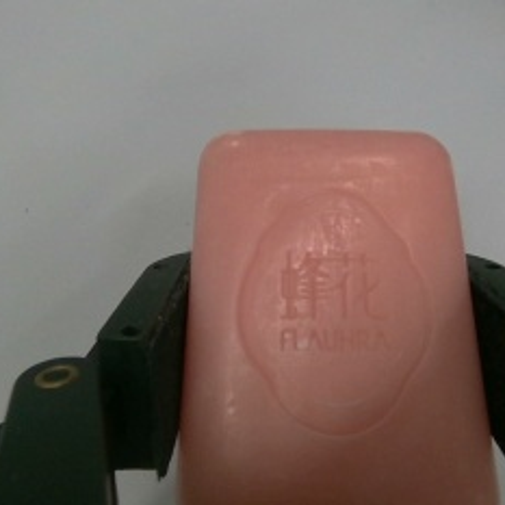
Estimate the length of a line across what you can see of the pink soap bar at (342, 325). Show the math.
Actual size ≈ 4.7 cm
Endpoints: (189, 325), (473, 325)
Size in the image = 473 − 189 = 284 px
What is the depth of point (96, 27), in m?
0.172
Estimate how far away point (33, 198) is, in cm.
14.5
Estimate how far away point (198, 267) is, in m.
0.081
